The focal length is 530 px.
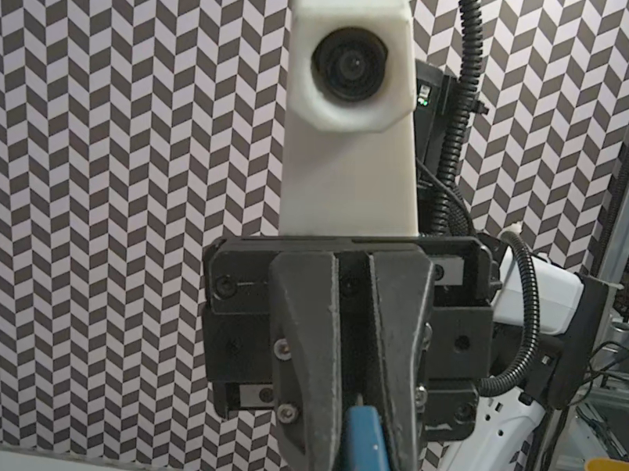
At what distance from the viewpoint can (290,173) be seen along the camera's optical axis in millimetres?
159

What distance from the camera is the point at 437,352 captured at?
0.561 feet

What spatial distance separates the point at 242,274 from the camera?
0.16m

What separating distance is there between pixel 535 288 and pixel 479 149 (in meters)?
0.29

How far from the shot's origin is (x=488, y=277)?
172 mm

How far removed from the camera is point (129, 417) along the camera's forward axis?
803 mm

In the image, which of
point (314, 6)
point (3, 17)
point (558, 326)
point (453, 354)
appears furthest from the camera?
point (3, 17)

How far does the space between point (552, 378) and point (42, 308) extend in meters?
0.67

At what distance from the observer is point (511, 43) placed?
63.0cm

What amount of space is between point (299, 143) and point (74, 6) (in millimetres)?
613

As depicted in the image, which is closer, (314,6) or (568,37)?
(314,6)

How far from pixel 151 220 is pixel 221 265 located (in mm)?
592

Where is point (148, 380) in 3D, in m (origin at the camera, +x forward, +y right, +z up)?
(0.786, -0.240, -0.209)

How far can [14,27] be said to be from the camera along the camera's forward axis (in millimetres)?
671

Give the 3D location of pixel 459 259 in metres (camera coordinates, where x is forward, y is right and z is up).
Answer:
(0.169, 0.049, -0.008)

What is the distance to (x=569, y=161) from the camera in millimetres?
656

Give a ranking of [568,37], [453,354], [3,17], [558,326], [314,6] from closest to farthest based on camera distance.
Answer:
[314,6] < [453,354] < [558,326] < [568,37] < [3,17]

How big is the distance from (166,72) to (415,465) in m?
0.64

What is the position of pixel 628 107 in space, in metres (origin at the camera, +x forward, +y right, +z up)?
(0.634, 0.392, 0.147)

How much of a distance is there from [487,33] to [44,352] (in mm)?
723

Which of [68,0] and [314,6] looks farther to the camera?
[68,0]

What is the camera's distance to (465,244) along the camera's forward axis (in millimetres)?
171

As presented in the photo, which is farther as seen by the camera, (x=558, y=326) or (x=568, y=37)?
(x=568, y=37)
